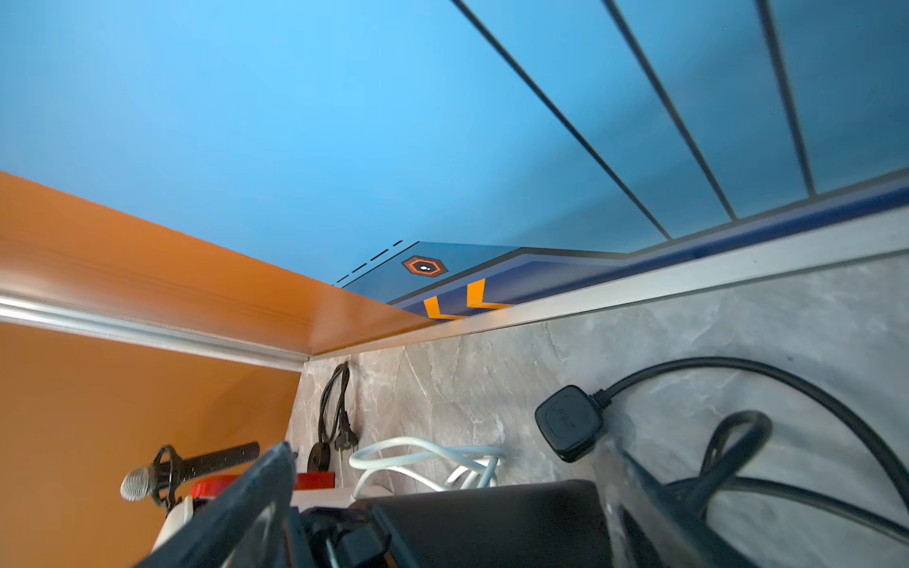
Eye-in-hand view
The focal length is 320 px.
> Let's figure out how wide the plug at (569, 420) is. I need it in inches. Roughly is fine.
about 2 in
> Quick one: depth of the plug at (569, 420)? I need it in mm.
about 244 mm
